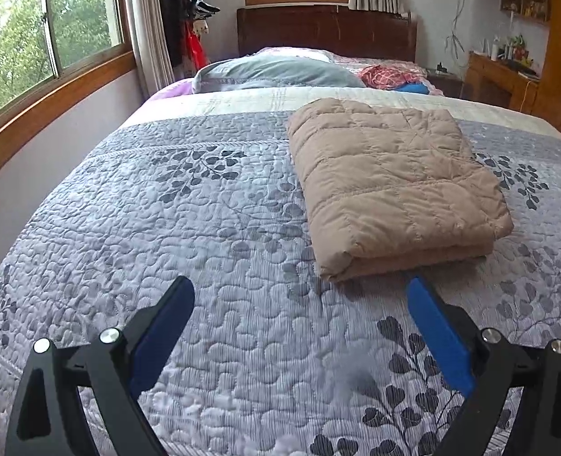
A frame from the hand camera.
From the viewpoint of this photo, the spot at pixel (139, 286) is 11.9 inches away.
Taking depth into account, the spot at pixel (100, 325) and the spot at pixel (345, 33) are 114.1 inches apart.
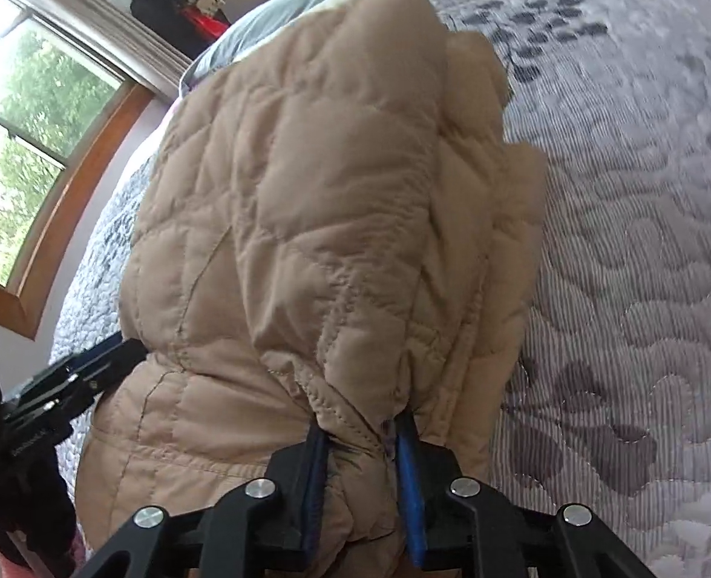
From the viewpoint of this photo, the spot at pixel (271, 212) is 4.7 inches away.
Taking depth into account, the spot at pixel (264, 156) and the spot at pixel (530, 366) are 5.0 inches apart.
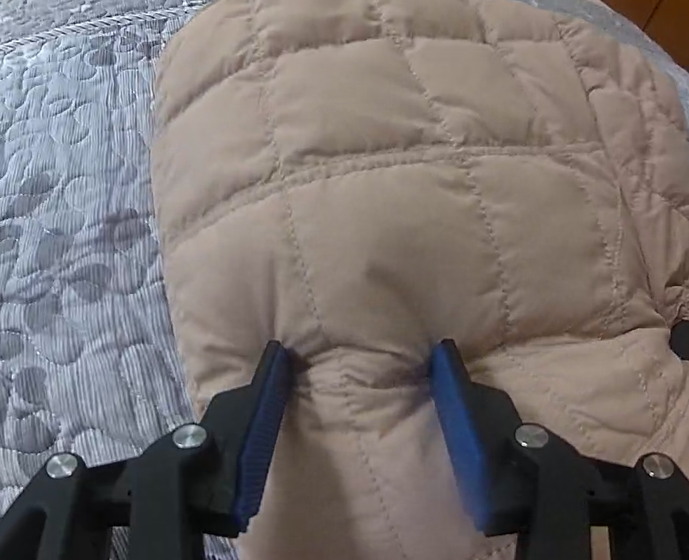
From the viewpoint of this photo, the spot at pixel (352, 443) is 4.4 inches away.
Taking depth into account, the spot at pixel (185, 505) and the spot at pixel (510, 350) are 4.0 inches apart.
